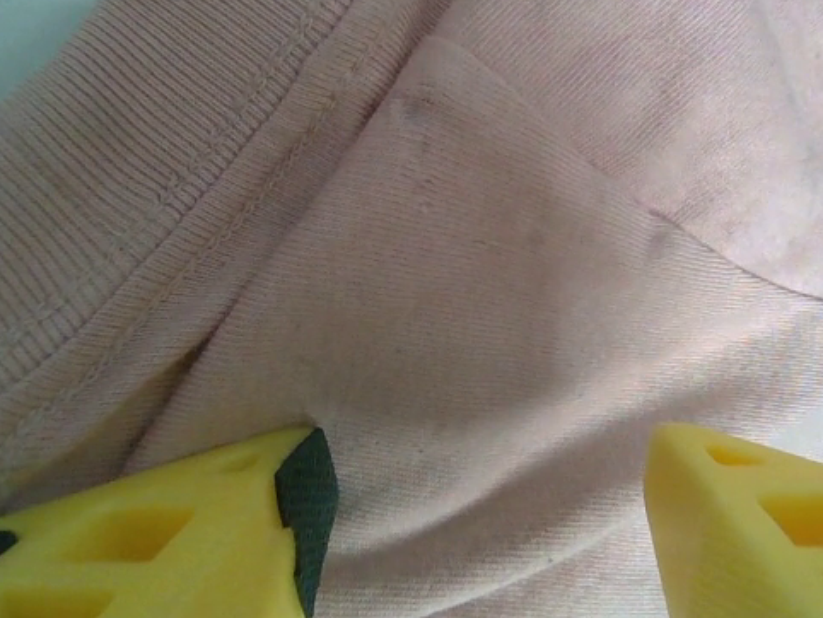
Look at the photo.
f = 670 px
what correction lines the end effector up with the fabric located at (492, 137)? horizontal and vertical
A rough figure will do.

Move the gripper 0 cm to the right and 4 cm up.

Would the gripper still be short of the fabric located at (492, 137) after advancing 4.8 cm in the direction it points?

no

